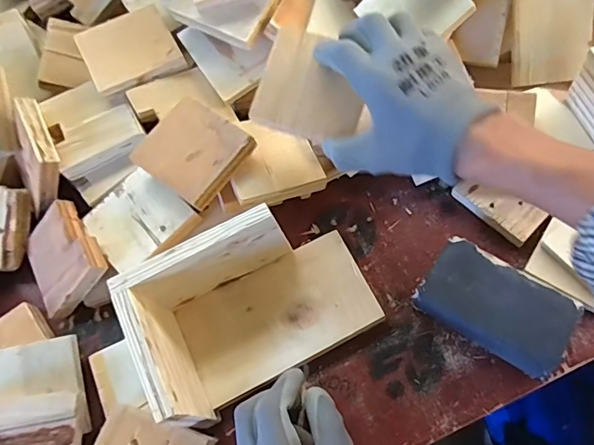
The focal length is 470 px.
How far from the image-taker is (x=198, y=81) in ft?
1.765

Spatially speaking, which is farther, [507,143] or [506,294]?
[506,294]

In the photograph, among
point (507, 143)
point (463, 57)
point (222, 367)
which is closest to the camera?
point (507, 143)

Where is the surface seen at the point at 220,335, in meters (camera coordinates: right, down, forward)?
(-0.068, 0.108, 0.454)

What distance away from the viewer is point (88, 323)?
0.507m

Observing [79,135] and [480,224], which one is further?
[79,135]

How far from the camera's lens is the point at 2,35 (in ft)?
2.092

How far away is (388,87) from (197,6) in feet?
0.822

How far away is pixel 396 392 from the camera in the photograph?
409 mm

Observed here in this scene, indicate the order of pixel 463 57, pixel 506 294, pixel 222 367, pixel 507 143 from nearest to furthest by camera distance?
1. pixel 507 143
2. pixel 506 294
3. pixel 222 367
4. pixel 463 57

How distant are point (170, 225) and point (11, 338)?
18.3 centimetres

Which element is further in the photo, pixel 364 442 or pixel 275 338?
pixel 275 338

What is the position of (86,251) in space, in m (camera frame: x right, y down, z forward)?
(-0.186, 0.030, 0.477)

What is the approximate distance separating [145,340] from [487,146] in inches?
11.75

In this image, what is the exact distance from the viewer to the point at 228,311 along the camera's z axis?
1.521 ft

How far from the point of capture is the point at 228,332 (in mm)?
454

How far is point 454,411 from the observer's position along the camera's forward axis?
39.2 centimetres

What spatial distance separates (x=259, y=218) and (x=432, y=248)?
17.5 cm

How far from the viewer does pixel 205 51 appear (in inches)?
21.29

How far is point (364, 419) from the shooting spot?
40.5 cm

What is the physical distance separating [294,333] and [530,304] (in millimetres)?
216

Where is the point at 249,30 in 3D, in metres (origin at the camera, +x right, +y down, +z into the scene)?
(-0.040, -0.184, 0.502)

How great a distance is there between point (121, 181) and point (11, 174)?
14.3 cm
